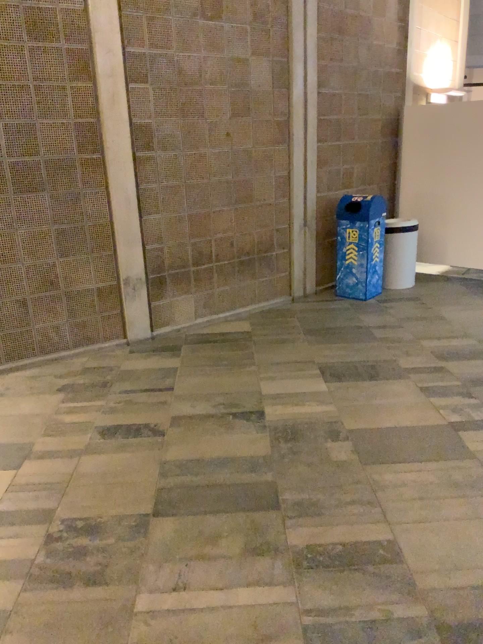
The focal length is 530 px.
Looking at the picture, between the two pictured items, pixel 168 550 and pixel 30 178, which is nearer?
pixel 168 550

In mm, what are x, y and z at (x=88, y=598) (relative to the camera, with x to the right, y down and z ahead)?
(-573, 1068, 2006)

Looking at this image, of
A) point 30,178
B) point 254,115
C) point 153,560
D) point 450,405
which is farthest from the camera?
point 254,115

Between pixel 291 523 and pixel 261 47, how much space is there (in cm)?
413

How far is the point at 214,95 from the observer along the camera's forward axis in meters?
4.61

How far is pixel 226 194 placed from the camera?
16.1ft

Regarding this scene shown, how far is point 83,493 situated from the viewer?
2.62 m

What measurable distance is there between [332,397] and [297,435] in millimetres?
526

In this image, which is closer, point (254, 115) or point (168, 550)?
point (168, 550)

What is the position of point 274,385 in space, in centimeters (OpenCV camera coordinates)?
(24, 49, 372)

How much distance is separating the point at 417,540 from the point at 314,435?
94 centimetres

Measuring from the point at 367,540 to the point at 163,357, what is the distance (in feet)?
7.95

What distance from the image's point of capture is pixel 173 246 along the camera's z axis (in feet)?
15.4

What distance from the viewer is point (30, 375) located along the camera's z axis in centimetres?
407

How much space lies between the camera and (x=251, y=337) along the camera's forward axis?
460 centimetres

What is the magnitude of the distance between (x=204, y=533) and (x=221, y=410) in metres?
1.15

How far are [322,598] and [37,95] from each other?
11.9ft

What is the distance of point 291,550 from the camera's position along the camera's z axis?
7.19ft

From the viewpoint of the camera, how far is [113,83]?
4.04 meters

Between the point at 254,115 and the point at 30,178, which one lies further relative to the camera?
the point at 254,115

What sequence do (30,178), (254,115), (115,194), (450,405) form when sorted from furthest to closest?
1. (254,115)
2. (115,194)
3. (30,178)
4. (450,405)

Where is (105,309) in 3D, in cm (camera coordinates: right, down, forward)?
(-113, -5, 446)

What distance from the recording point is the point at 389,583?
201 centimetres
